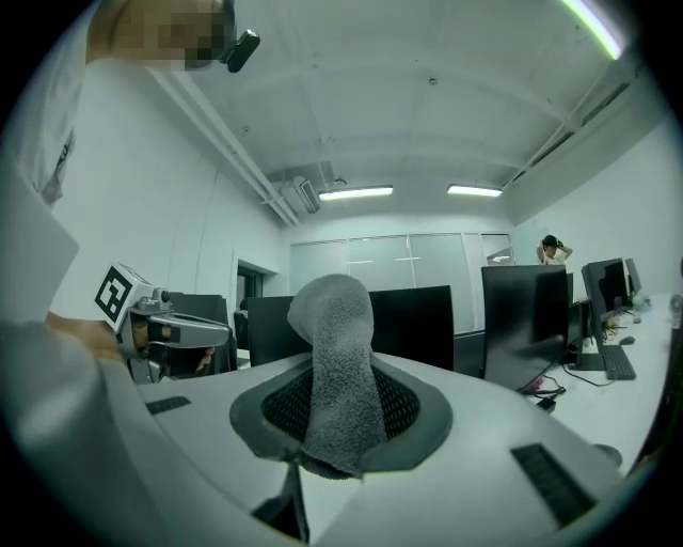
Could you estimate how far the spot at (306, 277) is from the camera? about 313.4 cm
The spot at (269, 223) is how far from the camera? about 295.9 cm
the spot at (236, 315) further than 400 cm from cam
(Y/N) N
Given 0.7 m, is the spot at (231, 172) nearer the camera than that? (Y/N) N
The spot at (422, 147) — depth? about 217.3 cm
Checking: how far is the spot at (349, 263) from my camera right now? about 305.4 cm
